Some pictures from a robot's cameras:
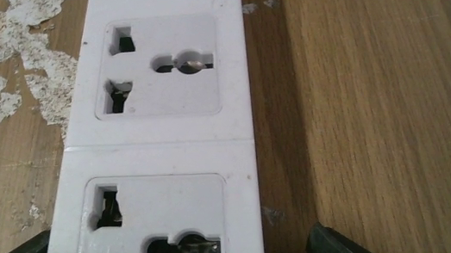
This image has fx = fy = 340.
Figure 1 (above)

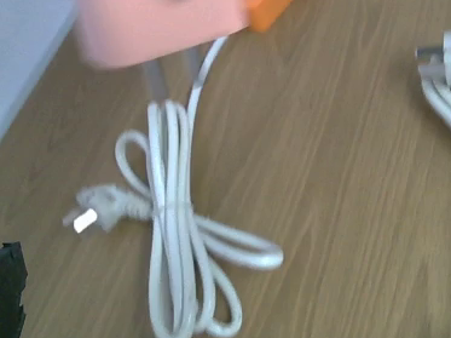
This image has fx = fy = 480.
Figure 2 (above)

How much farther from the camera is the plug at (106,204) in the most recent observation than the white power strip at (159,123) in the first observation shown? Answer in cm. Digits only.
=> 24.8
